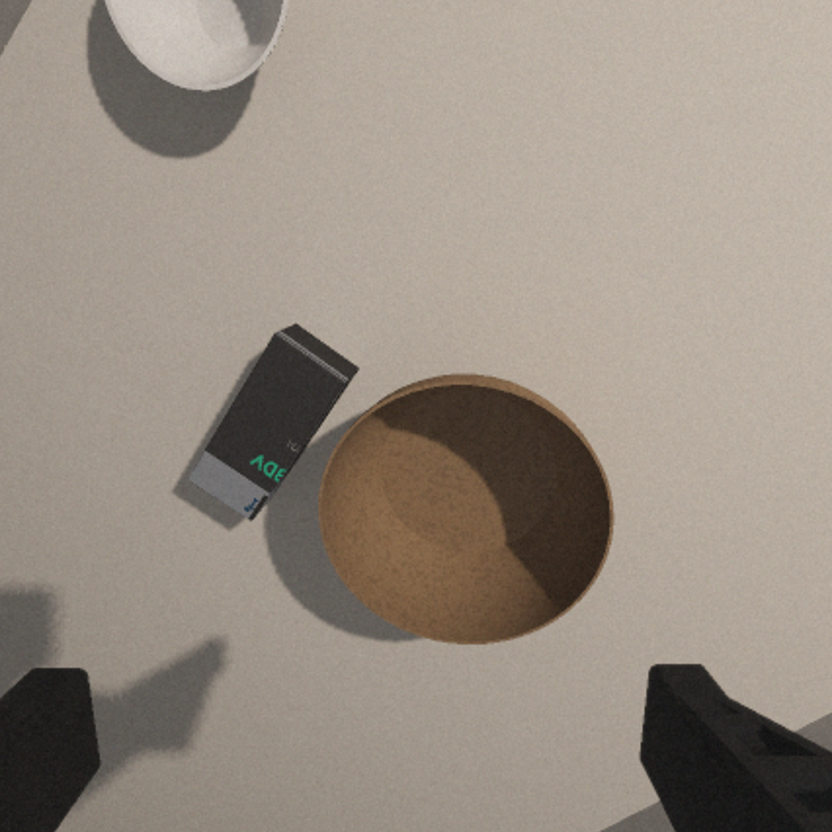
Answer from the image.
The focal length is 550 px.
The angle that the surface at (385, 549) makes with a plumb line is 23 deg.
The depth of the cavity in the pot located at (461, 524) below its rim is 2.3 inches.
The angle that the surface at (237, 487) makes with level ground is 0 deg.
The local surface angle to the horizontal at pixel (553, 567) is 72 deg.
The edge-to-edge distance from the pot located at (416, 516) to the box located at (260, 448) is 0.7 inches.
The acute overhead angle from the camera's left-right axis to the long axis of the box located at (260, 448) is 55 deg.
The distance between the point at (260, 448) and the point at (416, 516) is 4.0 inches.
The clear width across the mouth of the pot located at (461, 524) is 5.5 inches.
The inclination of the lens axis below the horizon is 71 deg.
